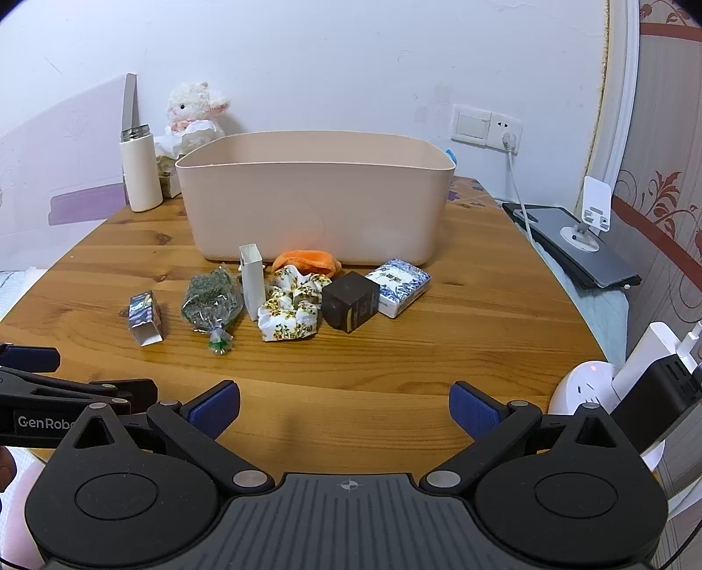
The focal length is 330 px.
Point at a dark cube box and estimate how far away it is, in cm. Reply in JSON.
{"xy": [349, 301], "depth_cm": 25.8}
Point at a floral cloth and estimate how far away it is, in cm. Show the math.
Position in the image: (289, 311)
Edge pixels: (266, 300), (321, 314)
Size in pixels = √((321 - 266)² + (314 - 300)²) = 57 px
True size ≈ 4.8 cm
Depth = focal length · true size / size in pixels = 330 · 4.8 / 57 = 27.8 cm
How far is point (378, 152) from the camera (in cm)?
44.3
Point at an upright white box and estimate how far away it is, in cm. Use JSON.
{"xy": [252, 280], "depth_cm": 25.7}
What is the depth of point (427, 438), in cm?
20.0
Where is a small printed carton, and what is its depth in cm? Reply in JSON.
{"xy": [144, 316], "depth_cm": 24.2}
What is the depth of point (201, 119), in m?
0.557
